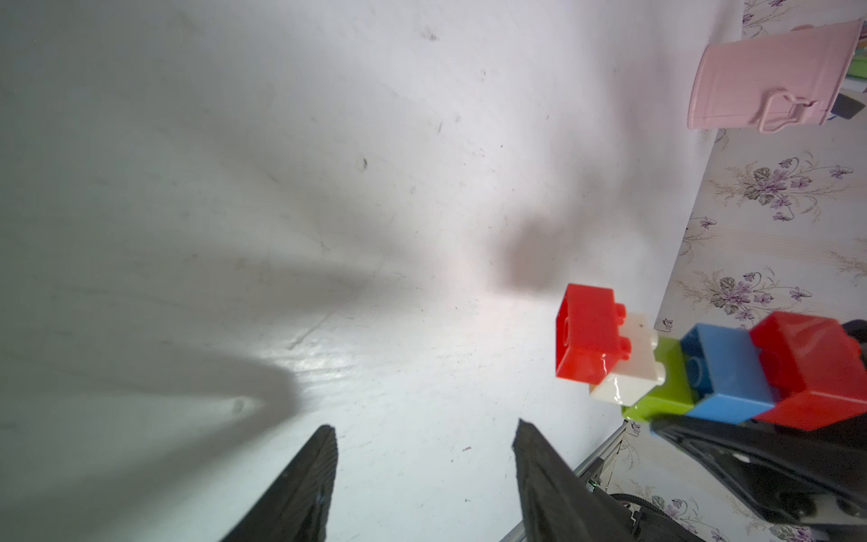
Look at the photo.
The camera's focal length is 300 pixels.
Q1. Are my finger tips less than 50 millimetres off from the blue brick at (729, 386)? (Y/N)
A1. N

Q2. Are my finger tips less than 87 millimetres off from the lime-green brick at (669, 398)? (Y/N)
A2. N

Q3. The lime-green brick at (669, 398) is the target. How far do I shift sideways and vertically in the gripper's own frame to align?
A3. 110 millimetres right and 25 millimetres down

